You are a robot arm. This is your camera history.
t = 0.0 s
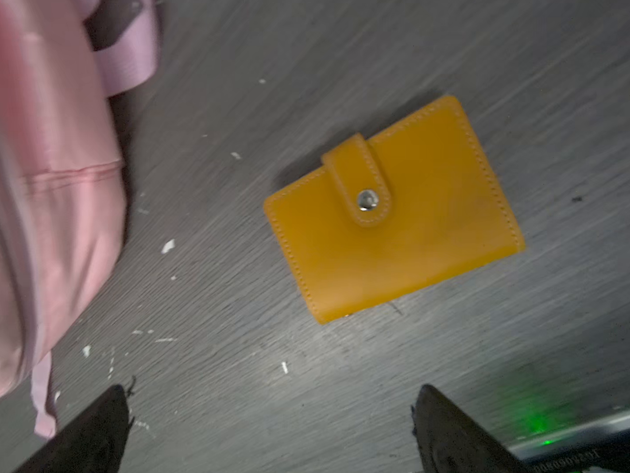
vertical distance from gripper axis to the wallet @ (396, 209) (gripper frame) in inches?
up by 1.2

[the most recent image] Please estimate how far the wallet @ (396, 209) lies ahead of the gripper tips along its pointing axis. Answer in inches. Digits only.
2.7

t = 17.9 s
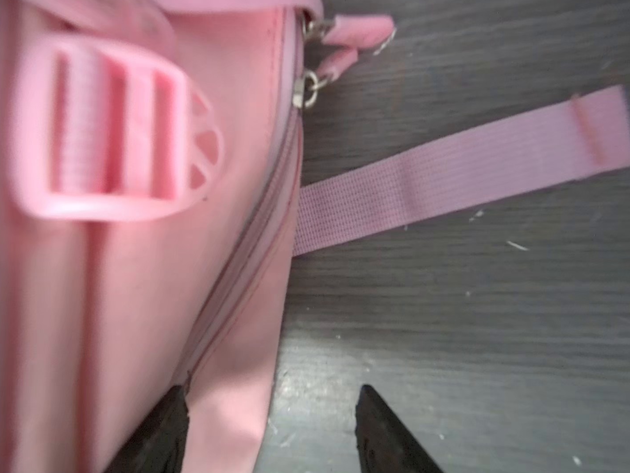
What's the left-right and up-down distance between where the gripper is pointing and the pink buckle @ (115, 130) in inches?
left by 1.2, up by 3.0

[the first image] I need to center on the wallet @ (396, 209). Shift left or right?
right

